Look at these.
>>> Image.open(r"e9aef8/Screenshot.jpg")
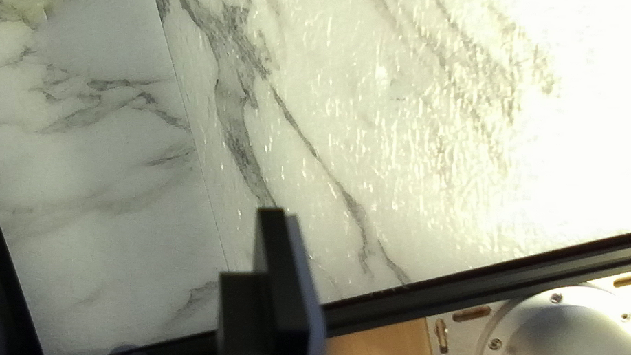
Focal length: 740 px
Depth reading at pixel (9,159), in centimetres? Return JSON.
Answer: {"estimate_cm": 51.5}
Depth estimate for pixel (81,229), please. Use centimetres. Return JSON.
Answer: {"estimate_cm": 53.4}
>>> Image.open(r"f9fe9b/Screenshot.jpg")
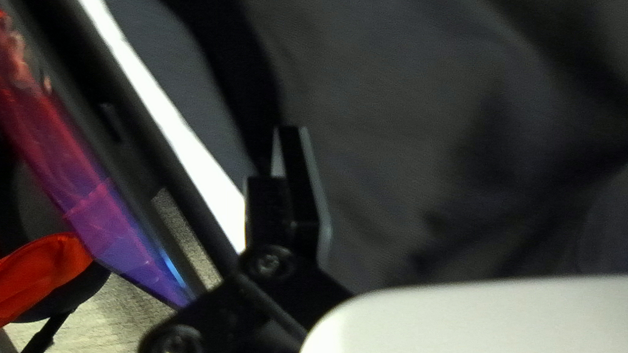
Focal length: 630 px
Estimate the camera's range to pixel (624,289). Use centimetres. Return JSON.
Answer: {"estimate_cm": 8.3}
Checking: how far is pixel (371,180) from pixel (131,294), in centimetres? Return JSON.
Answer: {"estimate_cm": 150.1}
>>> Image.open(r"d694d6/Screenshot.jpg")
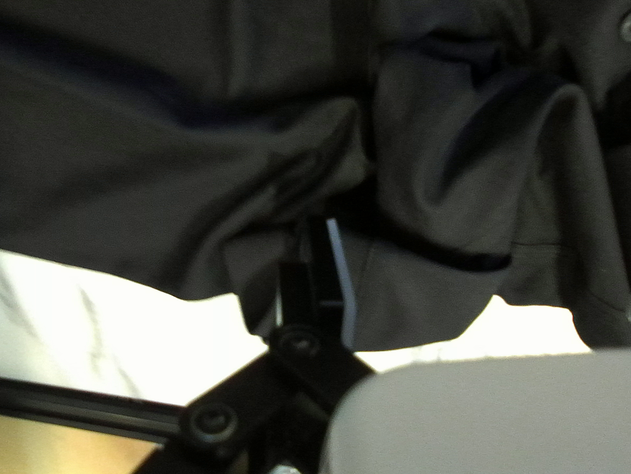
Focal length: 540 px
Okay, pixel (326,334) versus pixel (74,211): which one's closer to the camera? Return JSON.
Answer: {"estimate": "pixel (326,334)"}
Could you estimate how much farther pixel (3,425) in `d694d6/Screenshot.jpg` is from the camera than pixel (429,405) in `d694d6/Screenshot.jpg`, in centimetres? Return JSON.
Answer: {"estimate_cm": 30.4}
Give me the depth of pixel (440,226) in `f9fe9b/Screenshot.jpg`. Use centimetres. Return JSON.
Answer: {"estimate_cm": 21.2}
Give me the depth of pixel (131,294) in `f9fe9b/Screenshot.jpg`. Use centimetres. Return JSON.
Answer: {"estimate_cm": 160.5}
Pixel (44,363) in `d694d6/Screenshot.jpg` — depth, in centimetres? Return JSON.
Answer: {"estimate_cm": 33.9}
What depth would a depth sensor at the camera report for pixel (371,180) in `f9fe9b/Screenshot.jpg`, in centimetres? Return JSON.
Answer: {"estimate_cm": 22.2}
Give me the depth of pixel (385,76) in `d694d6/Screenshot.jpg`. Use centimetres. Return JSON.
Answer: {"estimate_cm": 20.8}
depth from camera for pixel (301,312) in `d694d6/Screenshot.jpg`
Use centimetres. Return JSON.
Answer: {"estimate_cm": 11.9}
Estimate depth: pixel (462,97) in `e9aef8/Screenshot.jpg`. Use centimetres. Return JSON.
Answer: {"estimate_cm": 54.8}
